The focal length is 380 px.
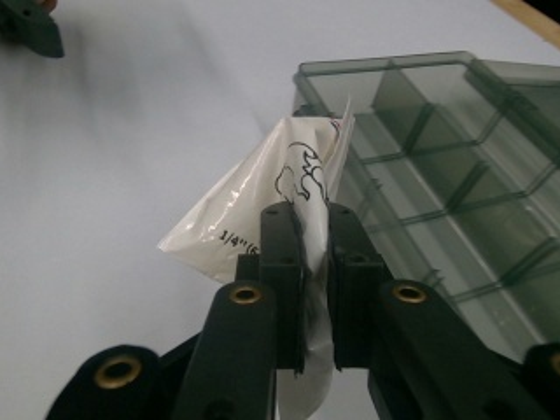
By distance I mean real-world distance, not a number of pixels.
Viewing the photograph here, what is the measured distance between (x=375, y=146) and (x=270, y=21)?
0.17 metres

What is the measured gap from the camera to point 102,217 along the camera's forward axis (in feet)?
0.63

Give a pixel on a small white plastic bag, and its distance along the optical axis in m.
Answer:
(249,186), 0.096 m

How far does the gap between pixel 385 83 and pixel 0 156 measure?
0.776 ft

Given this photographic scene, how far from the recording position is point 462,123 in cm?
27.8

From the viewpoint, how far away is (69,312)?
16.0 cm

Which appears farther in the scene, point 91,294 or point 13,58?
point 13,58

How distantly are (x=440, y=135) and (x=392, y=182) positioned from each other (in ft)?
0.12

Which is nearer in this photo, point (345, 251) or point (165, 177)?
point (345, 251)

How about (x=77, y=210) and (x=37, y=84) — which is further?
(x=37, y=84)

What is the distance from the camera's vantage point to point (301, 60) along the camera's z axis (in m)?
0.31

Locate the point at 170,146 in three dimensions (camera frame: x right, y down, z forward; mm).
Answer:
(-66, -39, 229)

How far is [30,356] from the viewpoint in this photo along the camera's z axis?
14.8 cm

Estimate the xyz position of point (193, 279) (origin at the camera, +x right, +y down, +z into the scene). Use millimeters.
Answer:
(-41, 32, 178)

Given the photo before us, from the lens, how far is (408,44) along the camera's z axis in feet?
1.14

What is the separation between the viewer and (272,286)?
0.07 meters

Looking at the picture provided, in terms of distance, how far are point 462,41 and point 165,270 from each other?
0.35 m

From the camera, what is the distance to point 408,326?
0.06 m
